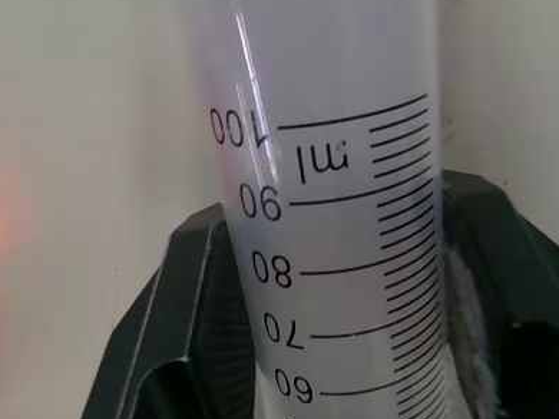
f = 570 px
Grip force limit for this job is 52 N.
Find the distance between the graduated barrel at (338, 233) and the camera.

7.4 centimetres

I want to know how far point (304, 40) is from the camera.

6.8 centimetres

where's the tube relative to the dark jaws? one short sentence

The tube is between the two dark jaws.

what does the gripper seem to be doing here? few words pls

holding a graduated tube

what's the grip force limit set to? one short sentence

The grip force limit is 52 N.

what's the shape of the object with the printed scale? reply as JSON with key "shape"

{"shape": "cylinder"}

